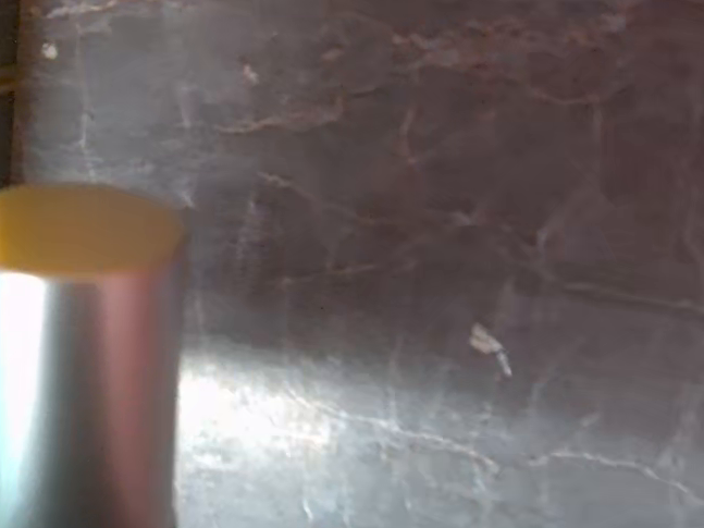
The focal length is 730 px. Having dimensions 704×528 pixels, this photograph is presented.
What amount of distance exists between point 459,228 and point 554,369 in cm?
3.0

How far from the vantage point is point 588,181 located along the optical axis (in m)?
0.154

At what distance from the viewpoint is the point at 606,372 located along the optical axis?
0.164 metres

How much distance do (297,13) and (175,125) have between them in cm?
2.9

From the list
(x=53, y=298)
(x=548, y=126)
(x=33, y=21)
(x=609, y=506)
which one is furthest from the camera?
(x=609, y=506)

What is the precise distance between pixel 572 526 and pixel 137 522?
11.7 centimetres

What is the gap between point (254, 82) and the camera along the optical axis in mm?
139

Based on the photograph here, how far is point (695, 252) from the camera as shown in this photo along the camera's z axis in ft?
0.528

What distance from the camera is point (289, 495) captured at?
0.530ft

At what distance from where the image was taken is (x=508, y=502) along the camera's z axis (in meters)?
0.168

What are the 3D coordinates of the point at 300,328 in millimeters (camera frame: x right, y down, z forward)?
(-11, 12, 153)

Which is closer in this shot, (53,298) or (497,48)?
(53,298)

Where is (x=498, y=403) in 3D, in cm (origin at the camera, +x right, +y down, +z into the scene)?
(2.4, 2.3, 16.3)

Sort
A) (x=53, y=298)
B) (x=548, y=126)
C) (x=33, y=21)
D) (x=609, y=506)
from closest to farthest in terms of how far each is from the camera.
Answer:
(x=53, y=298) < (x=33, y=21) < (x=548, y=126) < (x=609, y=506)

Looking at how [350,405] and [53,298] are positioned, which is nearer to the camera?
[53,298]

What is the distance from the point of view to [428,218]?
0.496ft

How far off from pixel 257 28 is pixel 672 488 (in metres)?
0.110

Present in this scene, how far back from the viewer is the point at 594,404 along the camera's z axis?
0.543ft

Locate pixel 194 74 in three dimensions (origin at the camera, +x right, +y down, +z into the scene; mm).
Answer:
(-29, -33, 136)

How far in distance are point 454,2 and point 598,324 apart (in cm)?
6.1

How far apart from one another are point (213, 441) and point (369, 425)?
30 millimetres

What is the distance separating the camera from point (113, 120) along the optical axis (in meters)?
0.136
